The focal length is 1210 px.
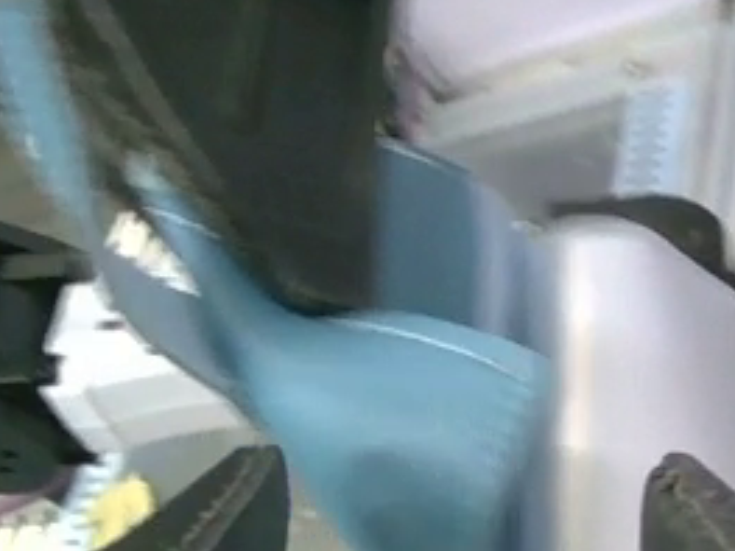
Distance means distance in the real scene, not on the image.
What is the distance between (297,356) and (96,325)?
332mm

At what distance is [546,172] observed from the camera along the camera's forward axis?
2.327 feet

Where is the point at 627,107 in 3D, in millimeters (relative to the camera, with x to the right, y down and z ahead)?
(152, -97, 697)

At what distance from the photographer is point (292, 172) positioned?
18.6cm

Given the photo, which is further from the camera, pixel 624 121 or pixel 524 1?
pixel 524 1

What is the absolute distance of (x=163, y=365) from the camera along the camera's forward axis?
47.1 cm

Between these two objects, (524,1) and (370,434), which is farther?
(524,1)

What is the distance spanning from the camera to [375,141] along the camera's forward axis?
0.197 metres

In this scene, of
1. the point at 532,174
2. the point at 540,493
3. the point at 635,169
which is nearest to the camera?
the point at 540,493

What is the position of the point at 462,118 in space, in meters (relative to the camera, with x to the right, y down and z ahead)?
(0.064, -0.101, 0.786)

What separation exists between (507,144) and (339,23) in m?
0.545

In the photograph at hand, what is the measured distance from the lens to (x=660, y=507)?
0.124 metres

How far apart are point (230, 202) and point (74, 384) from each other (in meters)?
0.311

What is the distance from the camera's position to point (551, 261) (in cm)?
20.2

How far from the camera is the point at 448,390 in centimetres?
15.1

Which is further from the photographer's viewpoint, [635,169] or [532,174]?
[532,174]

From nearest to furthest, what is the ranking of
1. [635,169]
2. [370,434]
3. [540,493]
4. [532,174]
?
1. [370,434]
2. [540,493]
3. [635,169]
4. [532,174]

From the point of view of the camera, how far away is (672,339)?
0.640ft

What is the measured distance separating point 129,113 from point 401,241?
0.045 meters

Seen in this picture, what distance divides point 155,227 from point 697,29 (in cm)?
58.2

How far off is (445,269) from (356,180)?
20 mm

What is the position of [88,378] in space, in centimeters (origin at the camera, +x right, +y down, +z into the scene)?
(-10.5, 4.0, 47.1)

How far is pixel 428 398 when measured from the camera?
0.151 m
